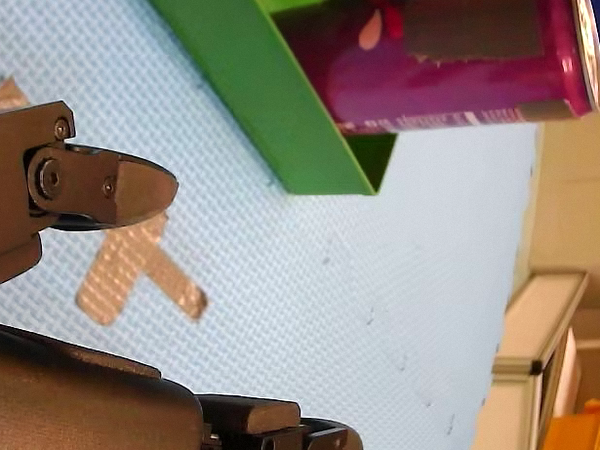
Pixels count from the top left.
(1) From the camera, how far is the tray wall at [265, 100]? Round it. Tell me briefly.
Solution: Depth: 29 cm.
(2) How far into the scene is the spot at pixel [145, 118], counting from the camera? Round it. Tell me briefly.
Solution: Roughly 26 cm.
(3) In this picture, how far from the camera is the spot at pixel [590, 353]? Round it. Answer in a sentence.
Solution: It's 159 cm away.
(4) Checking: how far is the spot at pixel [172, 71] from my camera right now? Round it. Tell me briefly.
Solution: 27 cm.
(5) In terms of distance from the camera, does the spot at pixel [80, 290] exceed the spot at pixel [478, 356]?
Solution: No.
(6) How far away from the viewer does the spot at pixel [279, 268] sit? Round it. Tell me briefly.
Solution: Somewhere near 33 cm.
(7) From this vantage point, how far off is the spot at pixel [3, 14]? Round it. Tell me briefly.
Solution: Somewhere near 20 cm.
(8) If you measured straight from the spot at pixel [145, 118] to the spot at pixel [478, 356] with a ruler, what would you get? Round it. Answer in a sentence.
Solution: That's roughly 39 cm.
